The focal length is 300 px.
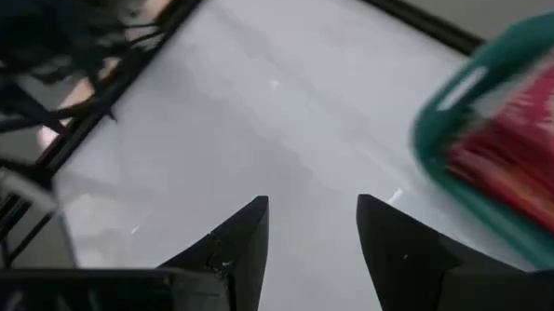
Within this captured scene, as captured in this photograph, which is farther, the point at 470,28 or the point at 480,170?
the point at 470,28

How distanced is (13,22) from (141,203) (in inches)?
14.50

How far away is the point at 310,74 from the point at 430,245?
1.488 ft

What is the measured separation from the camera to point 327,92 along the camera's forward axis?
0.470 m

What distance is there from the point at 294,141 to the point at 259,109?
3.75 inches

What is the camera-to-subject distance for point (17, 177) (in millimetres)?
665

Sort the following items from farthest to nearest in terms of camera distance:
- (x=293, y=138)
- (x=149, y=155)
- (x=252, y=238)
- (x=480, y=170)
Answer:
(x=149, y=155)
(x=293, y=138)
(x=480, y=170)
(x=252, y=238)

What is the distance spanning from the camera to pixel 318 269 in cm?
39.8

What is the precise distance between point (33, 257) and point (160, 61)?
52.7 cm

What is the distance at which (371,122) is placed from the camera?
0.425m

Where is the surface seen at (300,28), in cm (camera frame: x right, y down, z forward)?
(4.1, -22.4, 53.0)

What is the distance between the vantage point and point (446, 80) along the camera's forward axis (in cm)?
39.4

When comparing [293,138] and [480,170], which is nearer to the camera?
[480,170]

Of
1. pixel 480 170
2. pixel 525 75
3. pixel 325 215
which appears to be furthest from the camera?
pixel 325 215

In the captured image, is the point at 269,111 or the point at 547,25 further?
the point at 269,111

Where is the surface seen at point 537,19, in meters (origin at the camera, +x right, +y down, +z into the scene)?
(0.231, -0.121, 0.260)

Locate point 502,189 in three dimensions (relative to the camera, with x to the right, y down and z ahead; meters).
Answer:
(0.227, 0.034, 0.296)

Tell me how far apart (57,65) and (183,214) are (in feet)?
0.962

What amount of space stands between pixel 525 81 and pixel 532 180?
9.1 cm

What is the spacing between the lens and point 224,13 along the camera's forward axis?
2.063 feet

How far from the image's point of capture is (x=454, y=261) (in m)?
0.060

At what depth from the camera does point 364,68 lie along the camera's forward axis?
0.453 metres

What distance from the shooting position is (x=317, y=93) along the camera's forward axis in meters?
0.477
